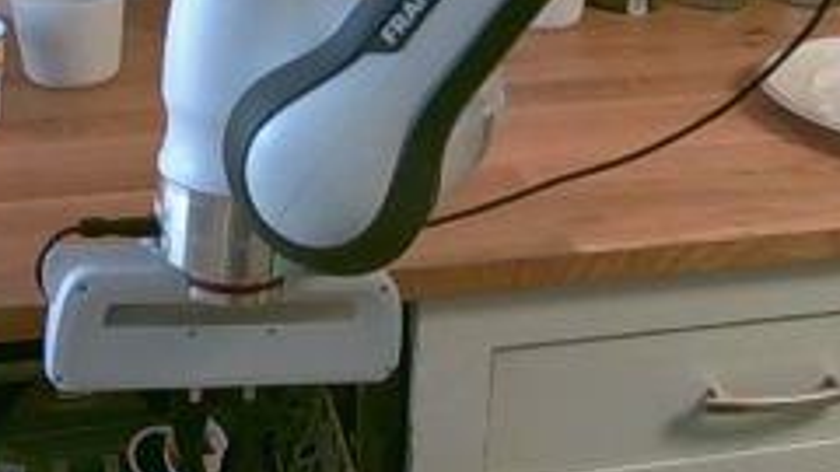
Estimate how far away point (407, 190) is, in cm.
60.7
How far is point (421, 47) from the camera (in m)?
0.592
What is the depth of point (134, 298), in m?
0.769
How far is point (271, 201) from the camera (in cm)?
62.0
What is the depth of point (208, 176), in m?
0.732
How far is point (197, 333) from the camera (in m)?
0.781
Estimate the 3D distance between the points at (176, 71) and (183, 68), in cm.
0.7
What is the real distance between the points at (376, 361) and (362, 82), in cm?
25.8
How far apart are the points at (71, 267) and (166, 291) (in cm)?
5.3
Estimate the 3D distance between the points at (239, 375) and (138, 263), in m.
0.092
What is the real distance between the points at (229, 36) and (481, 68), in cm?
16.1
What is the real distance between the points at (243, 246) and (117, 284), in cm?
7.5
